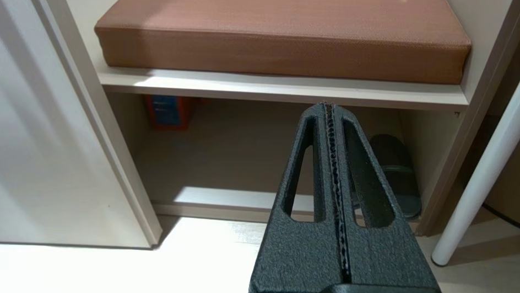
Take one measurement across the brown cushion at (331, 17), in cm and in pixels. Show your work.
Actual size ≈ 65.8 cm
Edges: (112, 6), (461, 24)
Size in pixels = √((461 - 112)² + (24 - 6)²) = 349 px
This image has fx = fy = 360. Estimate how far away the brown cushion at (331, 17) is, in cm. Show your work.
Distance = focal length · actual size / size in pixels = 360 · 65.8 / 349 = 67.9 cm
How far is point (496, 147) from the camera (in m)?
0.582
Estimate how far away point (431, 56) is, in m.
0.624
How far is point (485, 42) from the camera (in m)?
0.570
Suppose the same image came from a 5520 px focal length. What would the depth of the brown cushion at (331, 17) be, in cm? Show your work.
Distance = focal length · actual size / size in pixels = 5520 · 65.8 / 349 = 1040.7 cm
